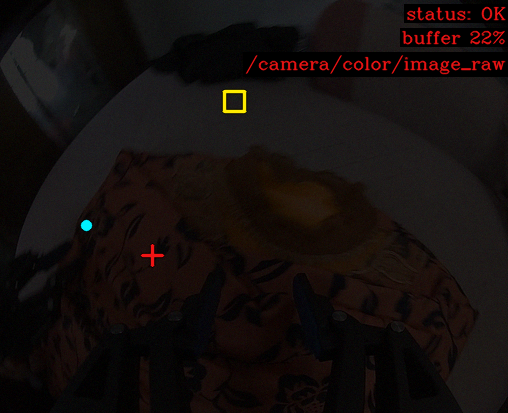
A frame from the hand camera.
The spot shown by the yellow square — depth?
~0.288m.

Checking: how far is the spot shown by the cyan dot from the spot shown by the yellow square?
~0.274m.

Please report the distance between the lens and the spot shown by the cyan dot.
~0.188m.

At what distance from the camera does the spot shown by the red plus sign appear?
~0.167m.

